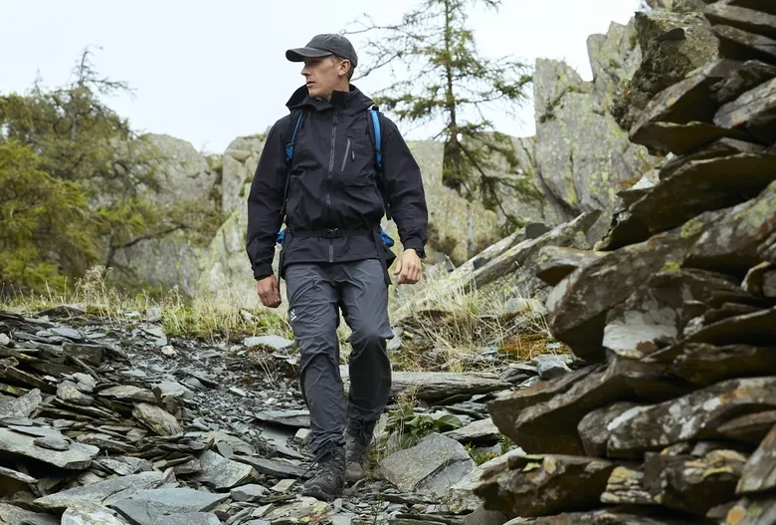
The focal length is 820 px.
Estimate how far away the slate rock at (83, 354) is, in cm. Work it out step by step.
Edges: (62, 344), (103, 358)
Physical size ≈ 37.9 cm
Apparent size = √((103 − 62)² + (358 − 344)²) = 43 px
Distance from the camera = focal length × physical size ÷ apparent size = 820 × 37.9 ÷ 43 = 722.7 cm
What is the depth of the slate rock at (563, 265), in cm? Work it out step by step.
Edges: (549, 285), (604, 251)
Physical size ≈ 25.6 cm
Apparent size = √((604 − 549)² + (285 − 251)²) = 65 px
Distance from the camera = focal length × physical size ÷ apparent size = 820 × 25.6 ÷ 65 = 323.0 cm
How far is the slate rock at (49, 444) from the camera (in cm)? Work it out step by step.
Edges: (34, 439), (70, 445)
Physical size ≈ 21.9 cm
Apparent size = √((70 − 34)² + (445 − 439)²) = 36 px
Distance from the camera = focal length × physical size ÷ apparent size = 820 × 21.9 ÷ 36 = 498.8 cm
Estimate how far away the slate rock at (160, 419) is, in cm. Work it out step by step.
Edges: (134, 404), (180, 433)
Physical size ≈ 40.2 cm
Apparent size = √((180 − 134)² + (433 − 404)²) = 54 px
Distance from the camera = focal length × physical size ÷ apparent size = 820 × 40.2 ÷ 54 = 610.4 cm
